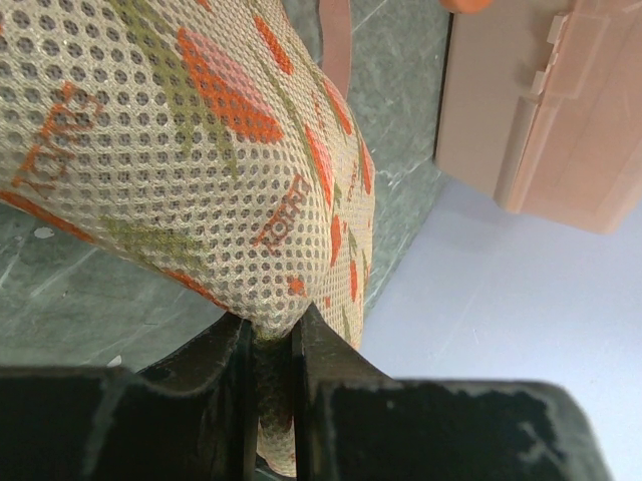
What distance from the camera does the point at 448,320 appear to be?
664 millimetres

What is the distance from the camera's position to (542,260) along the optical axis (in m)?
0.648

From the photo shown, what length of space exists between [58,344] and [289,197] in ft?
0.598

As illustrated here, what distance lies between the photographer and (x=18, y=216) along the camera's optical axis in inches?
6.82

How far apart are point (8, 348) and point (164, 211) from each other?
165 millimetres

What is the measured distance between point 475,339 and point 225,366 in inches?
24.76

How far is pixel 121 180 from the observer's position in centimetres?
8.4

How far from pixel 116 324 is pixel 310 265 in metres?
0.178

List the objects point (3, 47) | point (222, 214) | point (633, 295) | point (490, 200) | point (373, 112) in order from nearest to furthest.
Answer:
point (3, 47) → point (222, 214) → point (373, 112) → point (633, 295) → point (490, 200)

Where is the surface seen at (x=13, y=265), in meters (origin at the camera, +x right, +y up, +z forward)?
(-0.135, -0.011, 0.181)

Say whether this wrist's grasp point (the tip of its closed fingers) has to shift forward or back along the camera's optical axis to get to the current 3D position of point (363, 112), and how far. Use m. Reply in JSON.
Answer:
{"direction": "forward", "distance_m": 0.219}

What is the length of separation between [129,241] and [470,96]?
0.434 metres

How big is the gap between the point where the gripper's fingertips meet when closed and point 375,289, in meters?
0.487

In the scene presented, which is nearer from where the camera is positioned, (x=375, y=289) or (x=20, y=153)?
(x=20, y=153)

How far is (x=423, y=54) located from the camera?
412 millimetres

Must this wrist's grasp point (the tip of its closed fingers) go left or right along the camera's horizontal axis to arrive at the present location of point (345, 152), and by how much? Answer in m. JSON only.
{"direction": "right", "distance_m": 0.024}

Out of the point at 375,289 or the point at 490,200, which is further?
the point at 490,200

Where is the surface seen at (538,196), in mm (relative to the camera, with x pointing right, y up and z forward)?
(236, 48, 483)

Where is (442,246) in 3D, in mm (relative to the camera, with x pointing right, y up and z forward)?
(193, -9, 700)

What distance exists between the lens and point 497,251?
0.672 meters

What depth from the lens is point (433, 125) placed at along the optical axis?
1.694 ft

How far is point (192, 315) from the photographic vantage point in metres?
0.299

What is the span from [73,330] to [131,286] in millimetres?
37

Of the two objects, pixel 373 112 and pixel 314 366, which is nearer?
pixel 314 366

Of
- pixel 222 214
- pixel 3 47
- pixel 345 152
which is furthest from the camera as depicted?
pixel 345 152

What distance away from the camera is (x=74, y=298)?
0.700ft

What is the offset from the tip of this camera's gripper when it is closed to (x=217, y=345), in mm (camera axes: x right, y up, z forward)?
(-7, -4, -58)
